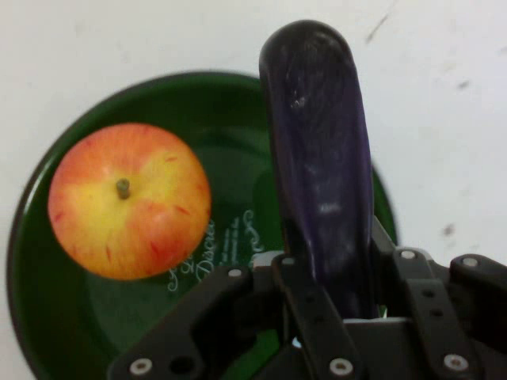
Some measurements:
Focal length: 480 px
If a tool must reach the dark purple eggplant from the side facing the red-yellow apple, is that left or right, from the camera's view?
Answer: Left.
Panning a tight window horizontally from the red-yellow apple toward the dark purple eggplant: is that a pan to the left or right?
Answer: Right.
